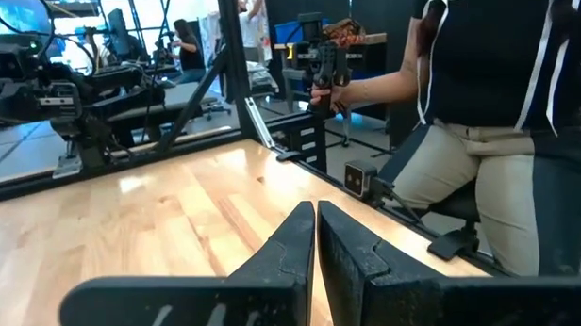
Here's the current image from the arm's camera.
How far is the point at (39, 97) beyond the point at (503, 270) as seen from the camera (millimetres)? Just the number.
177

How far is the point at (5, 183) beyond the point at (52, 92) as seen from the camera (millimetres)? Just the number.
135

How far is the point at (31, 174) beyond the point at (354, 265) as seen from the camera (millimetres)? Just the number.
589

the depth at the point at (481, 81) (millimetres)? Just the number.
622

How long would a straight line from the point at (39, 97) to the point at (481, 81) be (millimetres)? Just the number.
811

Q: distance between the point at (5, 183) and the point at (52, 92) (millimetres)? Just the number.
294

